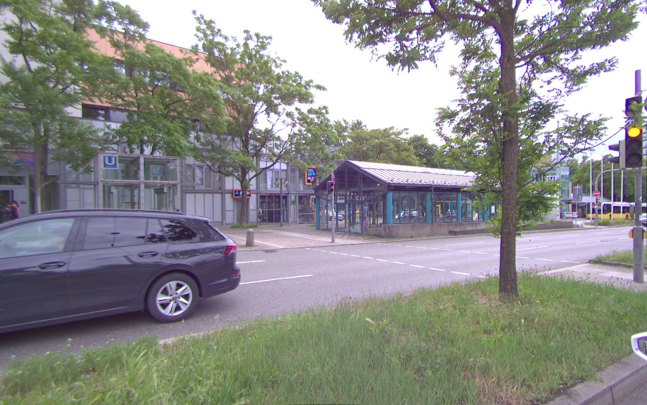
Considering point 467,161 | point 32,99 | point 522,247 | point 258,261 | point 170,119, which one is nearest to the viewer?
point 467,161

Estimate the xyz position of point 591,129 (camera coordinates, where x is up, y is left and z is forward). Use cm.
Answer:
(90, -330, 412)

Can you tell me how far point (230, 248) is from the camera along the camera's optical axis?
16.3 feet

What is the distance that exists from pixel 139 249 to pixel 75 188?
80.4 feet

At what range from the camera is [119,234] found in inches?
177

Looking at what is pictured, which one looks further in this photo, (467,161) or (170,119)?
(170,119)

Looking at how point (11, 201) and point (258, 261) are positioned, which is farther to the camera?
point (11, 201)

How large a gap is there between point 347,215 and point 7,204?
20.8 metres

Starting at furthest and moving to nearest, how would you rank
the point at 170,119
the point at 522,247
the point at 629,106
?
the point at 170,119 → the point at 522,247 → the point at 629,106

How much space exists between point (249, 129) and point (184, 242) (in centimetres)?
2035

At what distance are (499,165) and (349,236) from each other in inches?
551

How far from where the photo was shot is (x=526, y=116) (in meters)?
4.32

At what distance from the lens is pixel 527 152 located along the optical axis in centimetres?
475

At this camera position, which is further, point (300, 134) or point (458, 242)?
point (300, 134)

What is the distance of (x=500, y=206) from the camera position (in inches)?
172

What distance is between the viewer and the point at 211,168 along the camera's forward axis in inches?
955

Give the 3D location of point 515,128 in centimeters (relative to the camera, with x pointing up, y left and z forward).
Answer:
(110, -283, 496)

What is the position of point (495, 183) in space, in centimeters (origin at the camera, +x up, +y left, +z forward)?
(28, -231, 451)

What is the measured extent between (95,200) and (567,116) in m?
14.7

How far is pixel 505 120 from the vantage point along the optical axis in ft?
13.5

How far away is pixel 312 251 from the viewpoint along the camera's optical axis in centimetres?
1226

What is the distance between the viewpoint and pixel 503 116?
4.01 meters

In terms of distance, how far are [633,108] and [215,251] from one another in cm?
542
